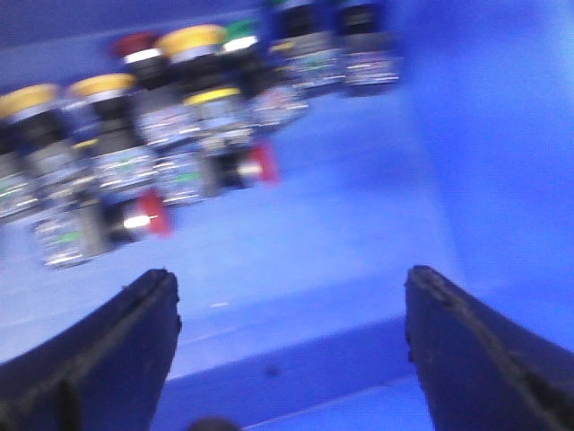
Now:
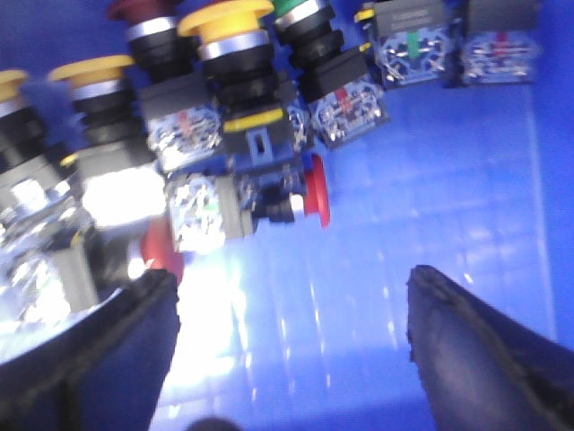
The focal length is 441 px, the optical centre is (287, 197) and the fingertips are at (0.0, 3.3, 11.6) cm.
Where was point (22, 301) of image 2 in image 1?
[47, 246]
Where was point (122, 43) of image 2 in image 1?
[121, 67]
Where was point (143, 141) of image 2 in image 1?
[139, 129]
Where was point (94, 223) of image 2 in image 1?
[103, 191]
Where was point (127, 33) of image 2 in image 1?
[124, 59]
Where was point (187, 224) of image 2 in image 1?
[173, 187]
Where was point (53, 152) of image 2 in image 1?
[73, 138]
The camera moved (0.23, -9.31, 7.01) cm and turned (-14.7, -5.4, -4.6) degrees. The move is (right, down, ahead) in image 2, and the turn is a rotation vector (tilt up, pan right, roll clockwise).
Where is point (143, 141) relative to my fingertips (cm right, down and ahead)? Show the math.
Same point in image 1: (139, 129)
Lens distortion: small
With the camera's turn undone = (139, 129) rotated by (14.7, 5.4, 4.6) degrees = (185, -2)
Shift in y = -2 - 141 = -143 px
Pixels from centre = -2 - 197 = -199 px
Depth = (focal length * move down - pixels from centre * move ahead) / shift = (441 * (-9.31) - (-199) * 7.01) / (-143) = (-4105.71 - (-1394.99)) / (-143) = -2710.72 / (-143) = 19.0 cm
Right of the camera = (x - centre x) * depth / focal length = (143 - 287) * 19.0 / 441 = -6.2 cm
Down from the camera = (y - centre y) * depth / focal length = (141 - 197) * 19.0 / 441 = -2.4 cm
From the fingertips = (right, down, depth) - fingertips = (-6.2, -2.4, 19.0) - (0.0, 3.3, 11.6) = (-6.2, -5.7, 7.4) cm
Between the fingers? no
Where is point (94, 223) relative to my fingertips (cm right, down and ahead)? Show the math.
Same point in image 1: (103, 191)
Lens distortion: small
With the camera's turn undone = (103, 191) rotated by (14.7, 5.4, 4.6) degrees = (149, 64)
Shift in y = 64 - 223 = -159 px
Pixels from centre = 64 - 197 = -133 px
Depth = (focal length * move down - pixels from centre * move ahead) / shift = (441 * (-9.31) - (-133) * 7.01) / (-159) = (-4105.71 - (-932.33)) / (-159) = -3173.38 / (-159) = 20.0 cm
Right of the camera = (x - centre x) * depth / focal length = (94 - 287) * 20.0 / 441 = -8.8 cm
Down from the camera = (y - centre y) * depth / focal length = (223 - 197) * 20.0 / 441 = 1.2 cm
From the fingertips = (right, down, depth) - fingertips = (-8.8, 1.2, 20.0) - (0.0, 3.3, 11.6) = (-8.8, -2.1, 8.4) cm
Between the fingers? no
